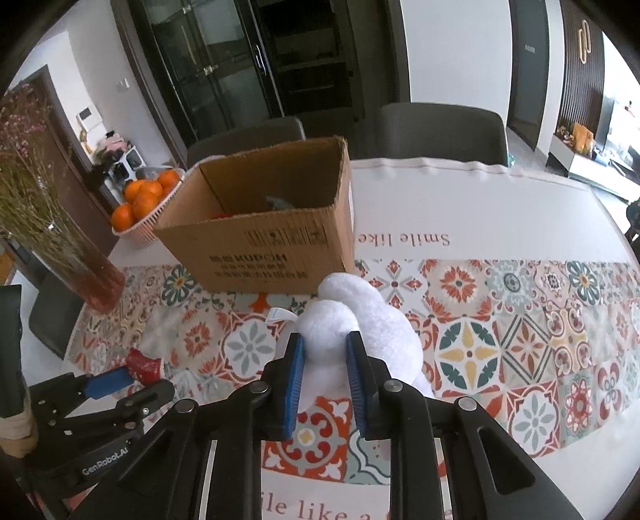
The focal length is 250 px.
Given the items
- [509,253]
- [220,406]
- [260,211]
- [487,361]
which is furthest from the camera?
[260,211]

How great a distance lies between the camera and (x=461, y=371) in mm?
235

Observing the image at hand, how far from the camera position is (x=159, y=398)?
12.9 cm

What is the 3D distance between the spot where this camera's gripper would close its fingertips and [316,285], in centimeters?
17.8

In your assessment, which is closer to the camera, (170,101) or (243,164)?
(243,164)

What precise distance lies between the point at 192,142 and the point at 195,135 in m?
0.064

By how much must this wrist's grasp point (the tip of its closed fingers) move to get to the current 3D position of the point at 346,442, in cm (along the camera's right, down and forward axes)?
(2.3, 14.0, 8.7)

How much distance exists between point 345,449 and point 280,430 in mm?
207

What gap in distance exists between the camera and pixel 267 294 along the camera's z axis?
34.7 centimetres

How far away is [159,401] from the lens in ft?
0.418

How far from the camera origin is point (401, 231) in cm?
37.1

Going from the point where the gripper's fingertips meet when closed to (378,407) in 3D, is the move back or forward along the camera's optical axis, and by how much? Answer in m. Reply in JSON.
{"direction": "back", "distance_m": 0.062}

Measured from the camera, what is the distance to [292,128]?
0.507 metres

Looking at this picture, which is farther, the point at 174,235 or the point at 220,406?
the point at 174,235

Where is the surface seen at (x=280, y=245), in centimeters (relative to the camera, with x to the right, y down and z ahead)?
(-4.4, -3.0, 24.5)

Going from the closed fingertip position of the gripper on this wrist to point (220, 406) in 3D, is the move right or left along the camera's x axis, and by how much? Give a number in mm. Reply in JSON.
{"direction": "left", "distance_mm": 35}

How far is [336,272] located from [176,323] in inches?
10.94

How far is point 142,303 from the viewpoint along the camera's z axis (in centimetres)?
39.0

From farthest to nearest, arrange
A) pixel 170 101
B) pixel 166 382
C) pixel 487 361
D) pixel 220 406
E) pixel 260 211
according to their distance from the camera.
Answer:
pixel 170 101 > pixel 260 211 > pixel 487 361 > pixel 166 382 > pixel 220 406

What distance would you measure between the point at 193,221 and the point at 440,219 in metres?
0.393

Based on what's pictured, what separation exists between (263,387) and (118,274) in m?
0.577

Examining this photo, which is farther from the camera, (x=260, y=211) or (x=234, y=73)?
(x=234, y=73)

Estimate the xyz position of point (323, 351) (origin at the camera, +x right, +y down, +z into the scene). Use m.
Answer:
(0.000, 0.033, 0.105)

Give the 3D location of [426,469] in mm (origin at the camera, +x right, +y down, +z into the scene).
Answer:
(23, 44, 40)

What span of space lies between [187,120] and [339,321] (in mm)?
1808

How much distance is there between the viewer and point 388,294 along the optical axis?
1.023ft

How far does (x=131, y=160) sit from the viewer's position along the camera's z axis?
4.107 feet
